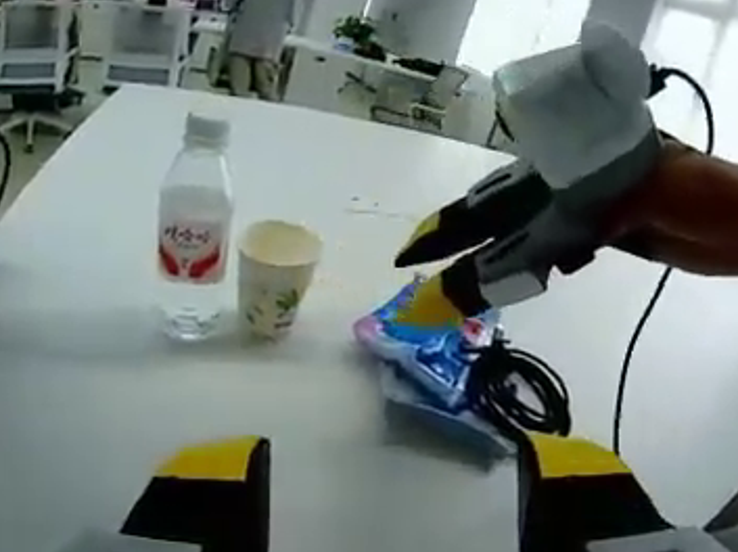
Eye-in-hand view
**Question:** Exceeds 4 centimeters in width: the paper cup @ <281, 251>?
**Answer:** yes

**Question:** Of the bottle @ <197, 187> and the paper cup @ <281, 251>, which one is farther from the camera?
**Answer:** the paper cup

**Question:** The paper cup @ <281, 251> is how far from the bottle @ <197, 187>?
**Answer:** 10.9 centimeters

